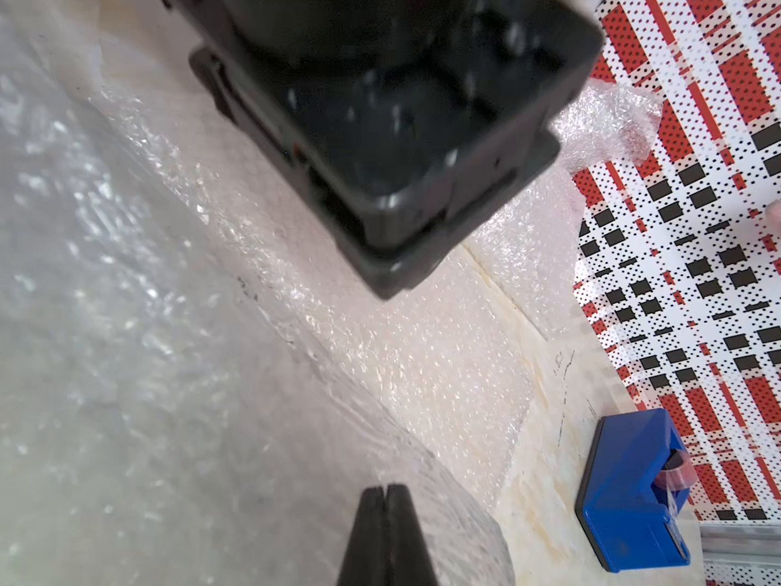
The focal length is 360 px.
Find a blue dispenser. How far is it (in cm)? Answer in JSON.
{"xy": [628, 523], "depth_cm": 29.8}
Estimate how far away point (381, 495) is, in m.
0.089
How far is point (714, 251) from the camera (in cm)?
45.8
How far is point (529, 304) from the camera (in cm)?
37.0
